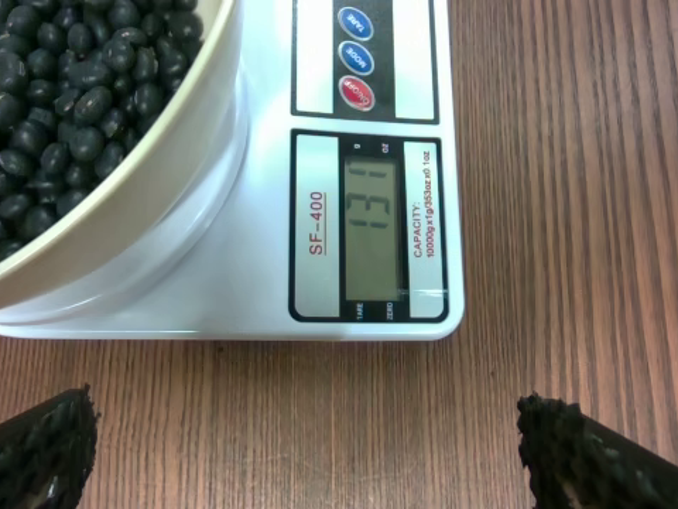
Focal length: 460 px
Q: Which side, left or right, should the arm veer to avoid clipping the white bowl @ (165, 153)?
A: Right.
Q: Say someone nudges the white bowl @ (165, 153) straight toward the middle of the picture. Would it slide left or right?
A: Right.
